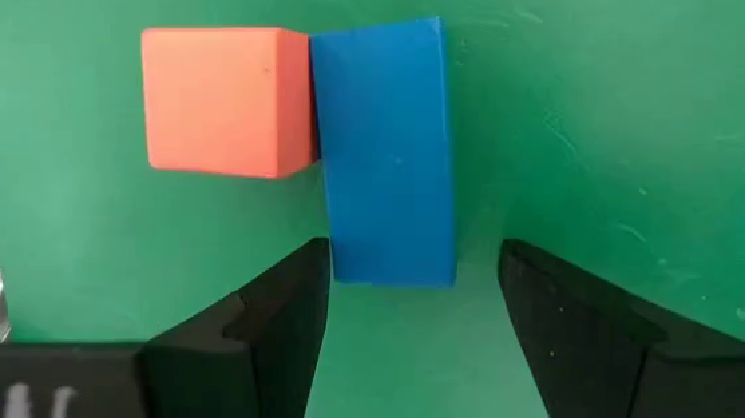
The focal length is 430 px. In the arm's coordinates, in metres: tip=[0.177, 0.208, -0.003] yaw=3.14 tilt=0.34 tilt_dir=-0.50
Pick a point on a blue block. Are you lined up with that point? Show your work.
Blue block: at (385, 152)
Going straight down, the gripper lands at: (415, 253)
Gap right in the image ≈ -0.004 m
Gap up in the image ≈ 0.027 m
Image right, in the arm's axes = (cos(yaw), sin(yaw)) = (cos(3.14), sin(3.14)) = (-1.000, 0.002)
Image up, in the arm's axes = (-sin(yaw), cos(yaw)) = (-0.002, -1.000)
Move = gap right × image right + gap up × image up = -0.004 × (-1.000, 0.002) + 0.027 × (-0.002, -1.000) = (0.004, -0.027) m
Target = tip + move = (0.177, 0.208) + (0.004, -0.027) = (0.181, 0.181) m
Distance to move = √(0.004² + (-0.027)²) = 0.027 m
Lined up (within 0.02 m)? 0.027 ≥ 0.02, so no
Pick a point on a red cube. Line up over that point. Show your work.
Red cube: at (226, 102)
Going straight down, the gripper lands at: (415, 253)
Gap right in the image ≈ -0.032 m
Gap up in the image ≈ 0.038 m
Image right, in the arm's axes = (cos(yaw), sin(yaw)) = (cos(3.14), sin(3.14)) = (-1.000, 0.002)
Image up, in the arm's axes = (-sin(yaw), cos(yaw)) = (-0.002, -1.000)
Move = gap right × image right + gap up × image up = -0.032 × (-1.000, 0.002) + 0.038 × (-0.002, -1.000) = (0.032, -0.038) m
Target = tip + move = (0.177, 0.208) + (0.032, -0.038) = (0.209, 0.170) m
Distance to move = √(0.032² + (-0.038)²) = 0.050 m
Lined up already (within 0.02 m)? 0.050 ≥ 0.02, so no
